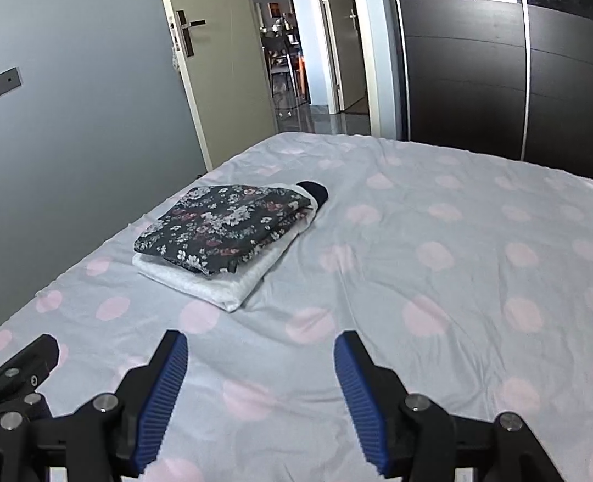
In this photo, does the folded dark floral garment at (224, 227) lie less than 1300 millimetres from the point the shot was taken from? True or false?
=> true
Camera-wise, the spot at pixel (202, 194) or the spot at pixel (262, 321), which is closer?
=> spot at pixel (262, 321)
In this image, which is closer: the spot at pixel (136, 454) or the spot at pixel (474, 174)?
=> spot at pixel (136, 454)
quick q: the spot at pixel (271, 49) under 3000 millimetres from the cam? True or false?
=> false
